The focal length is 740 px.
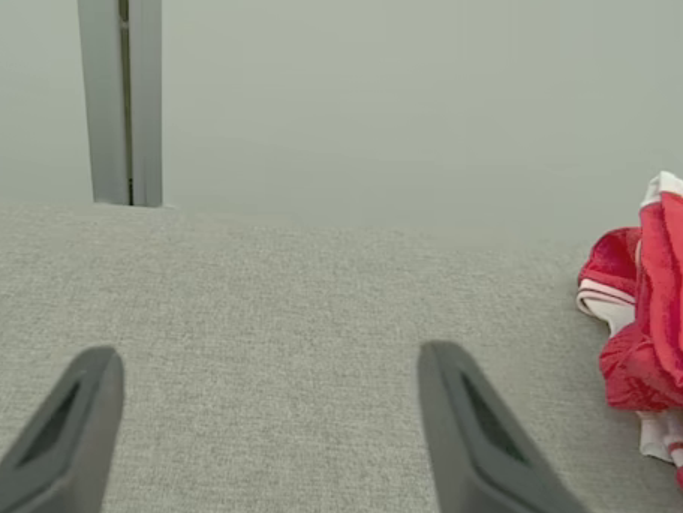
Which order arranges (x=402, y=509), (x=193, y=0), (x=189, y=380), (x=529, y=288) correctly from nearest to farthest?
(x=402, y=509)
(x=189, y=380)
(x=529, y=288)
(x=193, y=0)

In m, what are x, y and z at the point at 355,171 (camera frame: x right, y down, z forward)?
(0.013, -0.085, 0.776)

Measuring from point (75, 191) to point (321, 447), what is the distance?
576mm

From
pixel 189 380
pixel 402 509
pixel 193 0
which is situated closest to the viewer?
pixel 402 509

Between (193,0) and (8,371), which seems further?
(193,0)

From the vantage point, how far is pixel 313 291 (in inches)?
14.87

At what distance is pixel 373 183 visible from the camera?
30.85 inches

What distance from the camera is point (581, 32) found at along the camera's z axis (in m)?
0.72

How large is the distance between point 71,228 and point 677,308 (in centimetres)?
31.4

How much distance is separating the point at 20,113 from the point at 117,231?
0.38 m

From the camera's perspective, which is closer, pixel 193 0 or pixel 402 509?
pixel 402 509

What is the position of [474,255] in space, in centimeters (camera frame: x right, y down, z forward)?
(7.6, 0.1, 44.8)

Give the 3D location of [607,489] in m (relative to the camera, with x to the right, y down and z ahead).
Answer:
(0.096, 0.086, 0.279)

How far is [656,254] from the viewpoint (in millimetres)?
312

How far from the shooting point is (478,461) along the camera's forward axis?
84 millimetres

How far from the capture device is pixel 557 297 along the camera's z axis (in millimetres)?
406

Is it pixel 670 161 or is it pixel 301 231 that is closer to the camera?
pixel 301 231

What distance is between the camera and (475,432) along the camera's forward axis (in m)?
0.09

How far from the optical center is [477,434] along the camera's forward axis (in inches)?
3.49

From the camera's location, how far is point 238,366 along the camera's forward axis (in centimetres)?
31.0

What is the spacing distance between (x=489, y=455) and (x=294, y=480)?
18.3cm

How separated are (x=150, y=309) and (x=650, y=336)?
20.8 centimetres

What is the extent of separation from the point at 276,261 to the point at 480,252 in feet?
0.41
